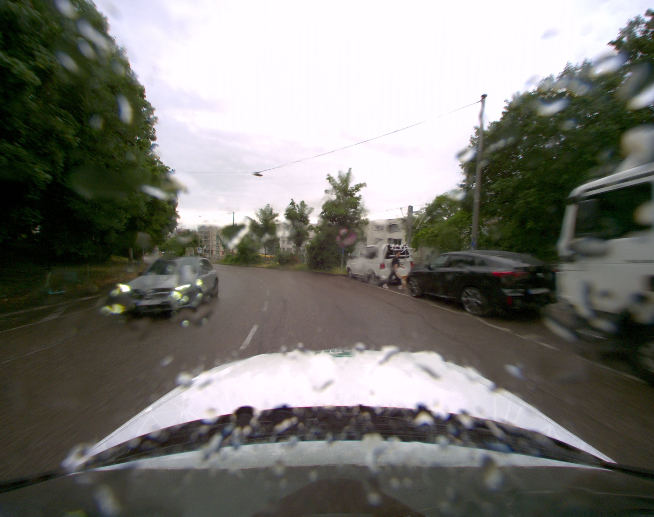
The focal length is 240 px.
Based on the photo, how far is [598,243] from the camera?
3.10 m

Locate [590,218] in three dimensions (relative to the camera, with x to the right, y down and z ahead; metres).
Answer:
(3.34, -0.49, 3.16)

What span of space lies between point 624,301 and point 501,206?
20.9 meters

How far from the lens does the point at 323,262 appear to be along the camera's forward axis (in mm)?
20797

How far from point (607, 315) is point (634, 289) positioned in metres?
0.46

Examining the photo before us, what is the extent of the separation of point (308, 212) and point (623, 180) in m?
23.7

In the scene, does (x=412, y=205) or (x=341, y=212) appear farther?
(x=412, y=205)

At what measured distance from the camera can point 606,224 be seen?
2952mm

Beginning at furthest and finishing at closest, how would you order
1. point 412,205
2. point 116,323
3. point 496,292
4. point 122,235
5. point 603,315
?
point 412,205, point 122,235, point 116,323, point 496,292, point 603,315

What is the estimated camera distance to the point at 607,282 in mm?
3062

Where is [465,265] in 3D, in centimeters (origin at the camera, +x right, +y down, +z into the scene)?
(351, 23, 642)

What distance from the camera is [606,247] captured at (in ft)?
10.0

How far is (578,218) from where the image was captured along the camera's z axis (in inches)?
130

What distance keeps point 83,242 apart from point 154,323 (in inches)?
436

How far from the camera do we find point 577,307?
353 cm

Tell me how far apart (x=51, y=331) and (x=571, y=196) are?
1034 centimetres

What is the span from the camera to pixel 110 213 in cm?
1044

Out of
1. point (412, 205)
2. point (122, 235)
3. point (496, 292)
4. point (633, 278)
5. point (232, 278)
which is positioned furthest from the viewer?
point (412, 205)

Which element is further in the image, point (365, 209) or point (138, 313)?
point (365, 209)

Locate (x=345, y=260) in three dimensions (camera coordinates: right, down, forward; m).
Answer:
(0.99, 0.27, 17.98)

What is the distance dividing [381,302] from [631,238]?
5556 millimetres

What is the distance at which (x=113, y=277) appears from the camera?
51.6ft

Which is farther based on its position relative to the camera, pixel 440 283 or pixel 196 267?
pixel 196 267
